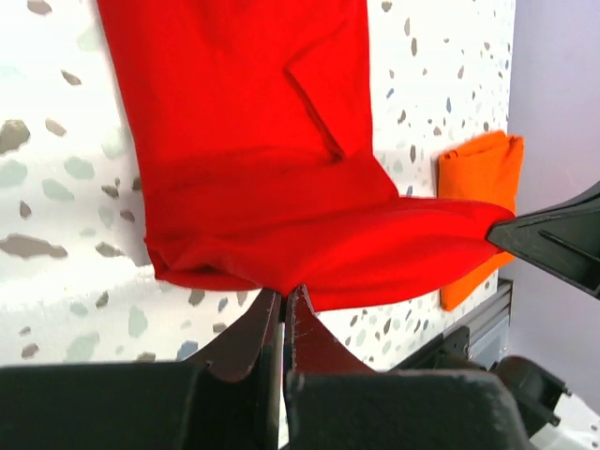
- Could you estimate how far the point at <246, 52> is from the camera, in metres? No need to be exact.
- 0.26 m
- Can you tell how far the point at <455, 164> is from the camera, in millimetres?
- 456 mm
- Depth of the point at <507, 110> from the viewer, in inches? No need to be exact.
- 24 in
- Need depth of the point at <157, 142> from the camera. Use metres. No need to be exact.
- 0.23 m
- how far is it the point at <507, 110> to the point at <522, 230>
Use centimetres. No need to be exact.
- 44 cm
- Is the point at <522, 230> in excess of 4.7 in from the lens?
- yep
